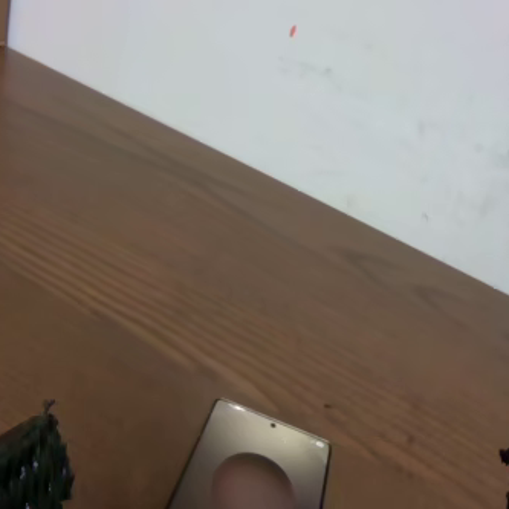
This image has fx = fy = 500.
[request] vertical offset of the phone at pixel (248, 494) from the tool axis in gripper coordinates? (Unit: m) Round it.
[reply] down by 0.15 m
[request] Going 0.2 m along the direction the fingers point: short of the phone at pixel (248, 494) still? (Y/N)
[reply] N
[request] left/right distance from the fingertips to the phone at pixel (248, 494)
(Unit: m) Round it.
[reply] left by 0.03 m
